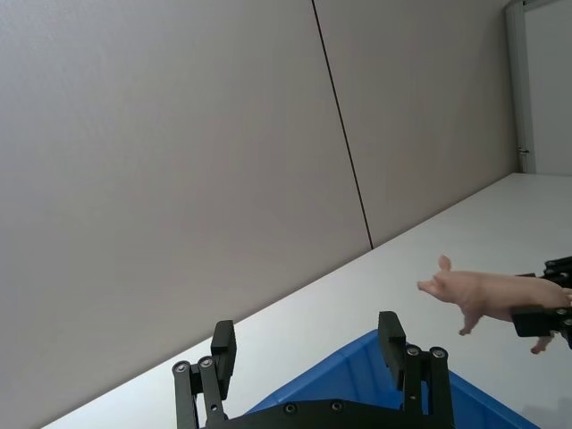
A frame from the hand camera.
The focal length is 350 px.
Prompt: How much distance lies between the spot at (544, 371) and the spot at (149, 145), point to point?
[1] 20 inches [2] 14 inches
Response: [1]

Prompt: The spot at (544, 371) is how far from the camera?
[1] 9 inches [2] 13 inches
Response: [2]

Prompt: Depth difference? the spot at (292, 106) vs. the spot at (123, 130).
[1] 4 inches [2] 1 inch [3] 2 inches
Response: [1]

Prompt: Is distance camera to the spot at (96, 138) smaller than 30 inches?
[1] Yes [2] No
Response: [1]

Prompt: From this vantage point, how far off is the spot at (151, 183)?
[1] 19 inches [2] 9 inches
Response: [1]

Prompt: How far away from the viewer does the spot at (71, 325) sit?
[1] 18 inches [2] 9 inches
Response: [1]

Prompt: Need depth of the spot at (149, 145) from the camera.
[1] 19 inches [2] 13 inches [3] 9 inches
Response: [1]

